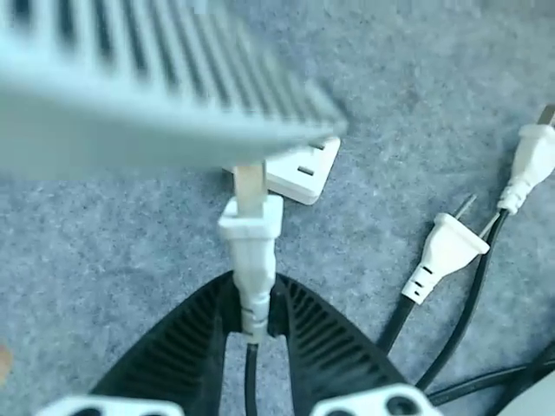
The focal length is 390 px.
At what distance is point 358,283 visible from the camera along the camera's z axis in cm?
16.8

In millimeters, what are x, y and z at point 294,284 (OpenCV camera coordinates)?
(2, 23, 119)

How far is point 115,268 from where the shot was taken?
0.165 m

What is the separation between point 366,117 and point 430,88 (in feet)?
0.113

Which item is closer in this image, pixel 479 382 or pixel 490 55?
pixel 479 382

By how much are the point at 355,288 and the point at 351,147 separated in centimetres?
6.3

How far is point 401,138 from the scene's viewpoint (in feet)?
0.593

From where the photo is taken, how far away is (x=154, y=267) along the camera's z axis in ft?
0.545

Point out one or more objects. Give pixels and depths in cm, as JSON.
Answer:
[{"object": "white two-prong plug", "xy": [250, 237], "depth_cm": 10.5}]

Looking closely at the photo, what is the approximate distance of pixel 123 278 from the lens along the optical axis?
165 millimetres

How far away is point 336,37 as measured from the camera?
0.618ft

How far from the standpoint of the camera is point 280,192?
16.4cm

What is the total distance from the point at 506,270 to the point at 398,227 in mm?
50

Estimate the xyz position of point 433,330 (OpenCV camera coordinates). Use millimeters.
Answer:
(62, 52, 166)

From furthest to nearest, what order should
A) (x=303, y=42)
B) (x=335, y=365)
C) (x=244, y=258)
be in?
(x=303, y=42) → (x=244, y=258) → (x=335, y=365)

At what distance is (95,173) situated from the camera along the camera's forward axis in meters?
0.172

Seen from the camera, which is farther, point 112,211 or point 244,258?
point 112,211

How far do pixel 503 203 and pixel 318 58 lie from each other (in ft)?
0.350
